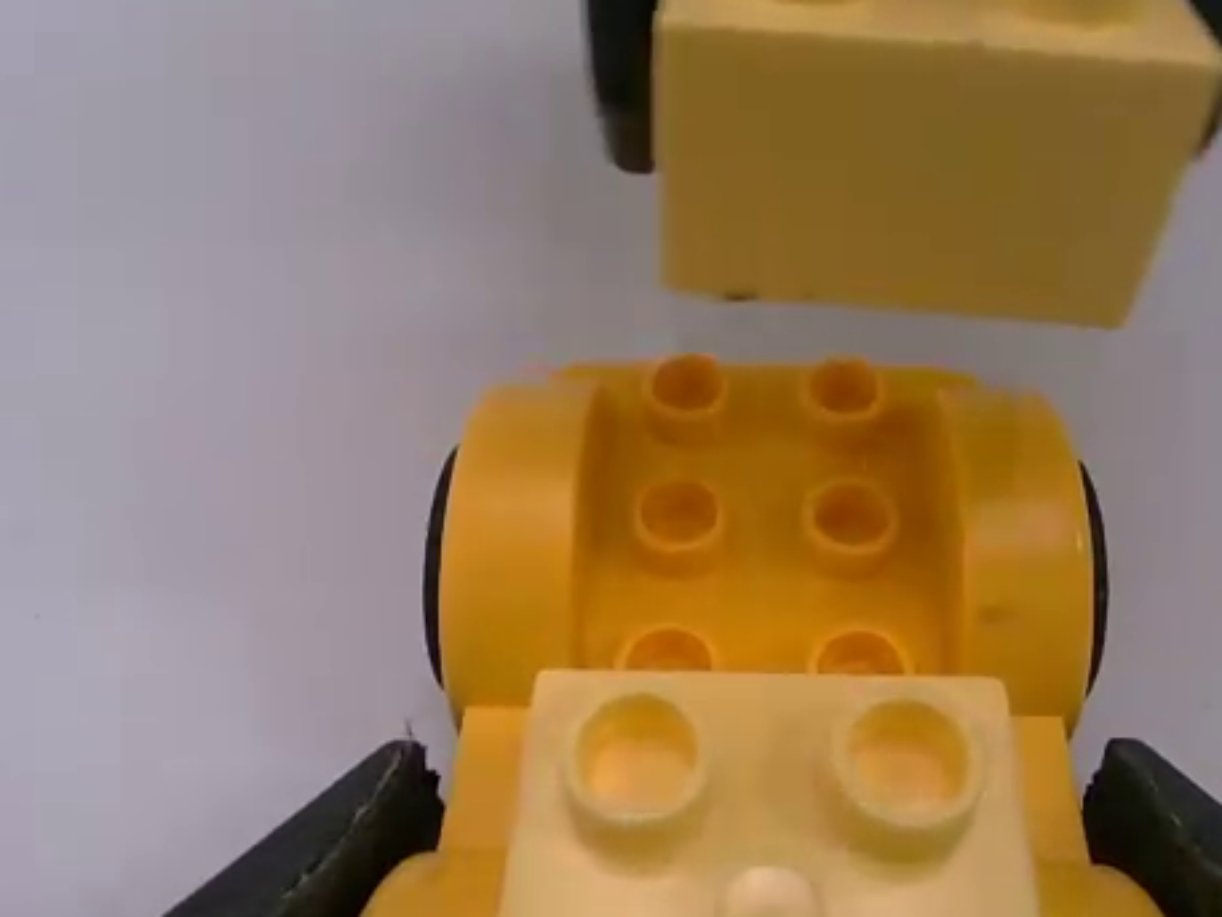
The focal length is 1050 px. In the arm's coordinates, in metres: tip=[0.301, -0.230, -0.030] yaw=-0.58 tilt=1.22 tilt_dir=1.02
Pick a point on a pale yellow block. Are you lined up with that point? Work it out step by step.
Pale yellow block: at (771, 896)
Going straight down, the gripper lands at: (747, 805)
Gap right in the image ≈ 0.004 m
Gap up in the image ≈ -0.019 m
Image right, in the arm's axes = (cos(yaw), sin(yaw)) = (cos(-0.58), sin(-0.58)) = (0.836, -0.548)
Image up, in the arm's axes = (-sin(yaw), cos(yaw)) = (0.548, 0.836)
Move = gap right * image right + gap up * image up = 0.004 * (0.836, -0.548) + (-0.019) * (0.548, 0.836) = (-0.007, -0.018) m
Goal = tip + move = (0.301, -0.230) + (-0.007, -0.018) = (0.294, -0.248) m
Distance to move = sqrt((-0.007)^2 + (-0.018)^2) = 0.019 m
Lined up (within 0.02 m)? 0.019 < 0.02, so yes
